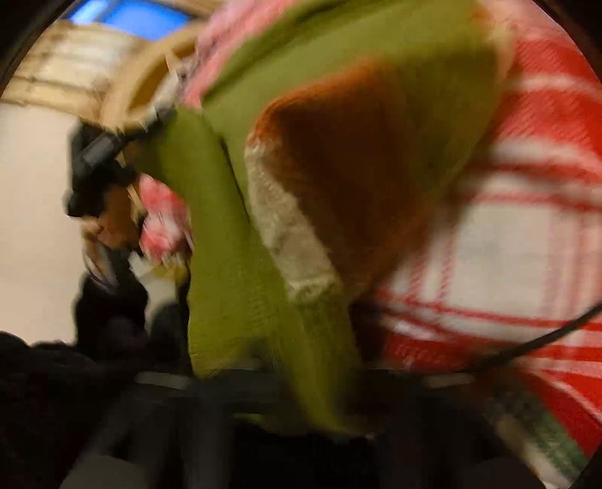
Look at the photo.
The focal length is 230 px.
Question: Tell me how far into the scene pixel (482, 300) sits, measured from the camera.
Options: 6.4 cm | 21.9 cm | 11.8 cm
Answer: 6.4 cm

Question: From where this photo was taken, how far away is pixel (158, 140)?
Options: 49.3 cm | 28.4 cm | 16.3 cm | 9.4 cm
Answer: 16.3 cm

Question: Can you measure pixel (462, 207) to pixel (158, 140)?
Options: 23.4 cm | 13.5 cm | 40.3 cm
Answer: 23.4 cm

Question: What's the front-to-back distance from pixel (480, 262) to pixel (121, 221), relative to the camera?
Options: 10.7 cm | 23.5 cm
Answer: 10.7 cm

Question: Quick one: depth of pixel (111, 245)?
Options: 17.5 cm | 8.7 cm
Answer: 17.5 cm

